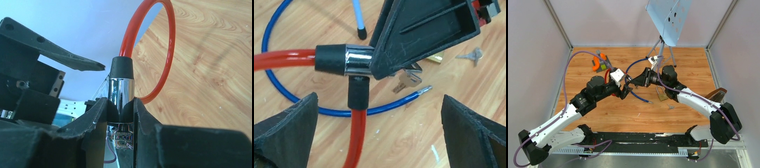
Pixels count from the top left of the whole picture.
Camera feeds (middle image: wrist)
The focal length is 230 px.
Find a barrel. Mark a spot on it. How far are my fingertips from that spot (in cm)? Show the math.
Where the fingertips would meet: pixel (380, 99), depth ≈ 14.9 cm
Barrel: pixel (358, 60), depth ≈ 16.3 cm
Ahead = object depth - fingertip depth = 16.3 - 14.9 = 1.4 cm
Right of the fingertips ≈ -1.6 cm
Down from the fingertips ≈ -2.6 cm
Total distance = √(ahead² + right² + down²) = √(1.4² + (-1.6)² + (-2.6)²) = 3.4 cm
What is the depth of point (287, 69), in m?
0.46
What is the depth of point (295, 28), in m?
0.50
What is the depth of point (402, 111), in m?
0.42
